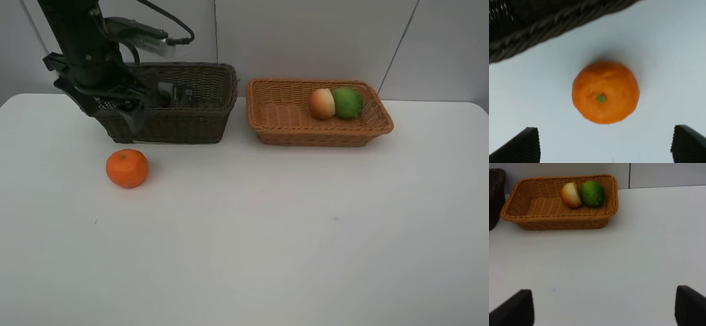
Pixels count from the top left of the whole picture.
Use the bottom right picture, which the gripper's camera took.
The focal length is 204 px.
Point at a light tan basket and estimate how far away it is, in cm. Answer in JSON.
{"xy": [540, 210], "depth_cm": 56.9}
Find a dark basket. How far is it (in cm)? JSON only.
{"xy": [494, 197], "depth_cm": 50.4}
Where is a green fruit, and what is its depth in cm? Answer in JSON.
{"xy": [592, 193], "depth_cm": 52.2}
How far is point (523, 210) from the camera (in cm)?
55.8
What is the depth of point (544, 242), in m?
0.494
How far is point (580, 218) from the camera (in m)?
0.456
